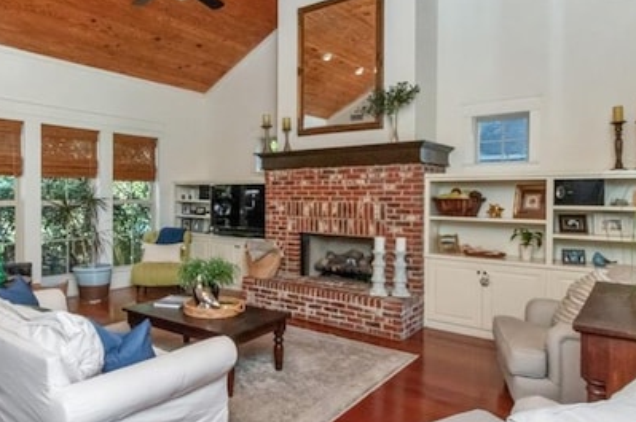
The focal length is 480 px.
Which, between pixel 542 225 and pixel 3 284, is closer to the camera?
pixel 3 284

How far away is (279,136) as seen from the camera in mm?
6186

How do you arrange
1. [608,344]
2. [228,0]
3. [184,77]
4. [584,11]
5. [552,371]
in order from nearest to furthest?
1. [608,344]
2. [552,371]
3. [584,11]
4. [228,0]
5. [184,77]

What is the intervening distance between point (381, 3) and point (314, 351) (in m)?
3.43

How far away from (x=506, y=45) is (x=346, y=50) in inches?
60.5

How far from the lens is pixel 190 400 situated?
2.15 metres

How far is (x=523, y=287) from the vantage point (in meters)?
4.43

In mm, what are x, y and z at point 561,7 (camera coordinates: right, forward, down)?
(2149, 4666, -1842)

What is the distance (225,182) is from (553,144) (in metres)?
3.81

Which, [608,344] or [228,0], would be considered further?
[228,0]

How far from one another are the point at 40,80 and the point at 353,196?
386 centimetres

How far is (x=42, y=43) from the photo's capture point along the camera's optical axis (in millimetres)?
5025

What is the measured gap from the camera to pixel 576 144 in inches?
185

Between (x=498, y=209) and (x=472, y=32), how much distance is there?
1.80m

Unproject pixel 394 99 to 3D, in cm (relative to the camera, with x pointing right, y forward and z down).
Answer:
(71, 482, -109)

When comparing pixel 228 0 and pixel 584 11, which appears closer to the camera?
pixel 584 11

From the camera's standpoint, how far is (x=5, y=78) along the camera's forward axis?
4.87 meters

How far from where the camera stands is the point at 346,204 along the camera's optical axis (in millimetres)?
5167

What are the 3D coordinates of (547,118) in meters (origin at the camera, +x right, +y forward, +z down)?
(2.07, 4.79, -0.86)

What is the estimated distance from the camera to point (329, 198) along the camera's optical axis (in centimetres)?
527

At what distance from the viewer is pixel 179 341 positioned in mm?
4170

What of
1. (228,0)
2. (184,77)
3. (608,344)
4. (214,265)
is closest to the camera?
(608,344)

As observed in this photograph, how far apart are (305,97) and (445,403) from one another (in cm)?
356
